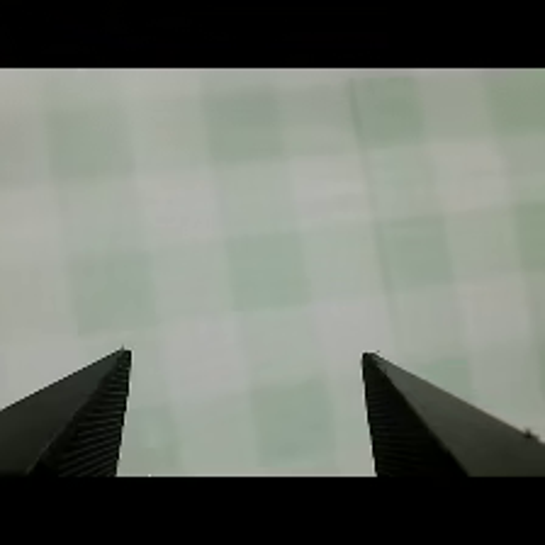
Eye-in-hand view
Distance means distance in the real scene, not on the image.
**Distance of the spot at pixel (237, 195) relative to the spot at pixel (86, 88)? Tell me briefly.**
3.6 in or so.

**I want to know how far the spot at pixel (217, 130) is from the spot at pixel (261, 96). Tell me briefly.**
I'd say 1.2 in.

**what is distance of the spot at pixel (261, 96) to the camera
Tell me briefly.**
11.9 in, roughly.

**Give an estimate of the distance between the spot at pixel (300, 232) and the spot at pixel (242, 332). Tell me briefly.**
Roughly 2.3 in.

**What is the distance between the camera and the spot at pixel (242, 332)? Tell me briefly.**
It's about 11.6 in away.

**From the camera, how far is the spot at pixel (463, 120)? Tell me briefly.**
Maybe 12.4 in.

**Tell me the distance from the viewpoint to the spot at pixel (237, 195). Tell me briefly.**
11.7 in, roughly.

